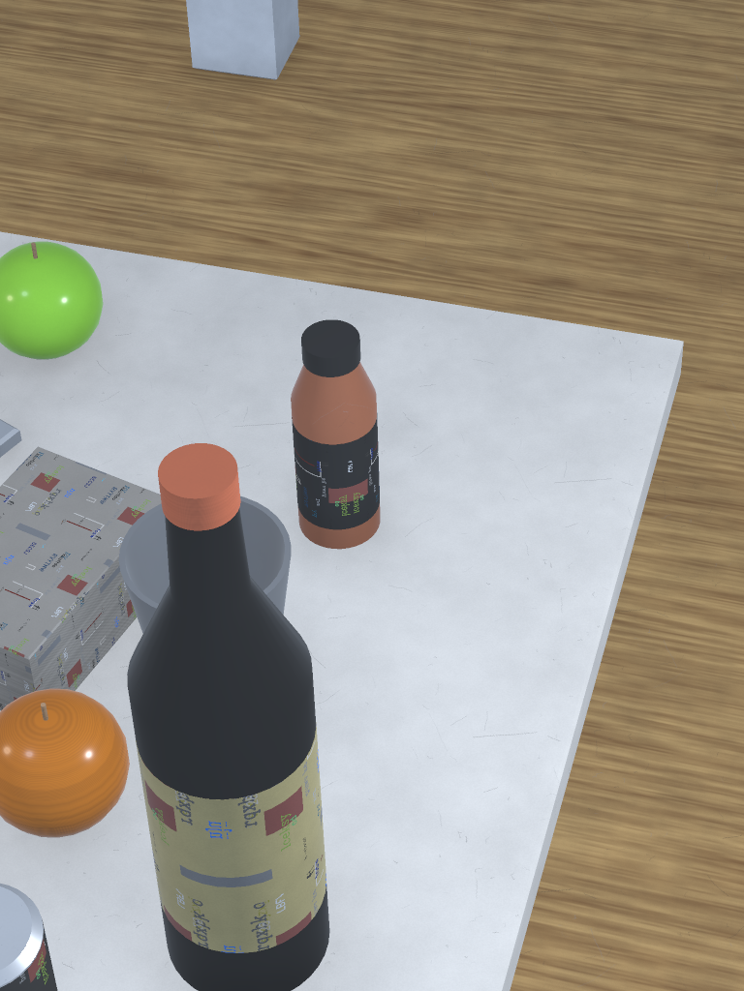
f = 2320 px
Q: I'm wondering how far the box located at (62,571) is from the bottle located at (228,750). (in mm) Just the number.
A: 274
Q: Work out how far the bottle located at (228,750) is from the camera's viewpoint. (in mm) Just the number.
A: 929
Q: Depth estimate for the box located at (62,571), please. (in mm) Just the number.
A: 1176
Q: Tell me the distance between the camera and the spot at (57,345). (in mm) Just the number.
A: 1345
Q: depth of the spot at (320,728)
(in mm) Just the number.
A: 1170
